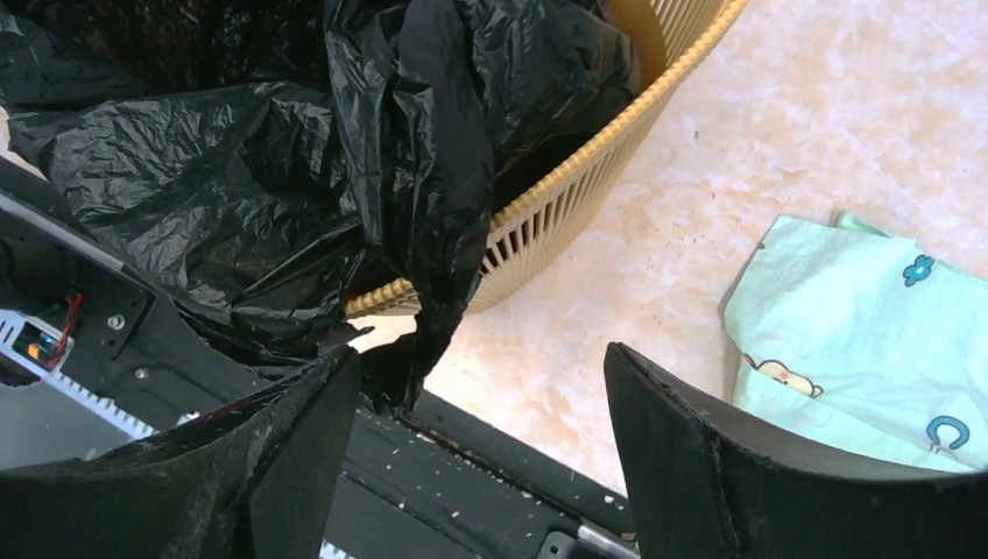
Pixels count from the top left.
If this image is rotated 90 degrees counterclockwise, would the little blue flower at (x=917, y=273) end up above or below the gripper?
above
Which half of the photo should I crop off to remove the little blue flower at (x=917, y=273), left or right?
right
